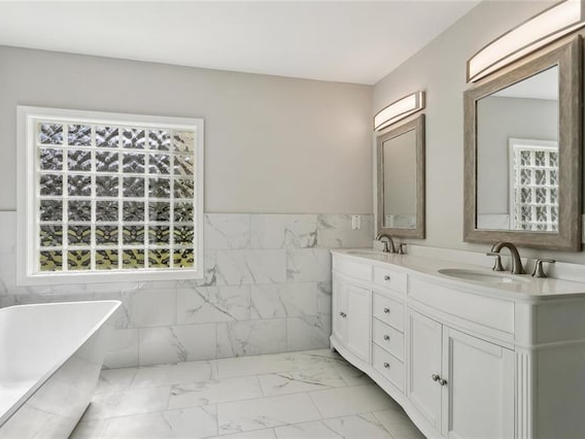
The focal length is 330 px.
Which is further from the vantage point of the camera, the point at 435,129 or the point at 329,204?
the point at 329,204

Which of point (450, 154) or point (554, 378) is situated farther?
point (450, 154)

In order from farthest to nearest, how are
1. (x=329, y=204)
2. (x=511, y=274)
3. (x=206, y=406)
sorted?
(x=329, y=204), (x=206, y=406), (x=511, y=274)

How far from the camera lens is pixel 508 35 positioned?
1.85 meters

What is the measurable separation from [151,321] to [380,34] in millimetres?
2946

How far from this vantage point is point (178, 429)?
6.40ft

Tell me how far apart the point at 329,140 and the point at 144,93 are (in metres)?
1.73

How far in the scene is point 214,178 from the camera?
2955mm

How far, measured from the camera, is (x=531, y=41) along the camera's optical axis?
1708mm

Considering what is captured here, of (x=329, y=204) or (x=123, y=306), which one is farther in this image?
(x=329, y=204)

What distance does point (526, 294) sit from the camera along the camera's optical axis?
49.1 inches

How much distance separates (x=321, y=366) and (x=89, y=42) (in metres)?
3.23

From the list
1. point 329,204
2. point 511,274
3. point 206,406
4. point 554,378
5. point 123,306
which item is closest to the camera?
point 554,378

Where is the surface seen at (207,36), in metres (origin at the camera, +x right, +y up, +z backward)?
(-0.64, 1.37, -2.43)

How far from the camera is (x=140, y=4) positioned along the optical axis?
2.06m

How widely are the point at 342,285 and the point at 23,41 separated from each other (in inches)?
127

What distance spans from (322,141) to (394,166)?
0.73 metres

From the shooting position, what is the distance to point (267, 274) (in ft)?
10.1

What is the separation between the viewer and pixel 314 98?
10.5 ft

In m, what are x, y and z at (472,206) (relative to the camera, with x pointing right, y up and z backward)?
(1.15, 0.08, -2.12)

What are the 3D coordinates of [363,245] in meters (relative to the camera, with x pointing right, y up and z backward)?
(0.72, -0.27, -3.35)

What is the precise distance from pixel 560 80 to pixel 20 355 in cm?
362

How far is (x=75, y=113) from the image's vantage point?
264 cm
